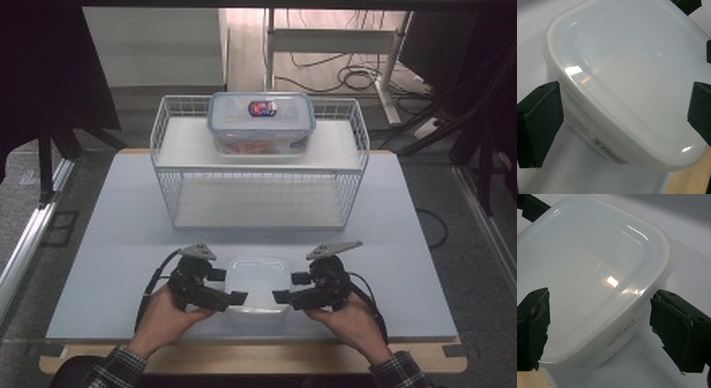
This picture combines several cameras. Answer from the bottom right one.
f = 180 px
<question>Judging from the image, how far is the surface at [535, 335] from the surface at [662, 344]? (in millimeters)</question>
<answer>Roughly 104 millimeters.</answer>
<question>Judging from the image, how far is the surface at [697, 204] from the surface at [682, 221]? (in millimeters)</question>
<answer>Roughly 25 millimeters.</answer>
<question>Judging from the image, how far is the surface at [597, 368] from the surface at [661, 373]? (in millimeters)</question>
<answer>Roughly 50 millimeters.</answer>
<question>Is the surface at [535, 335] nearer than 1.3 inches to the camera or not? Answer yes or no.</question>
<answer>No.</answer>
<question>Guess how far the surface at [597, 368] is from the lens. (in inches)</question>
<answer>Roughly 5.8 inches.</answer>
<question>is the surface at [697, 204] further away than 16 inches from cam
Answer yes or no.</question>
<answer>No.</answer>
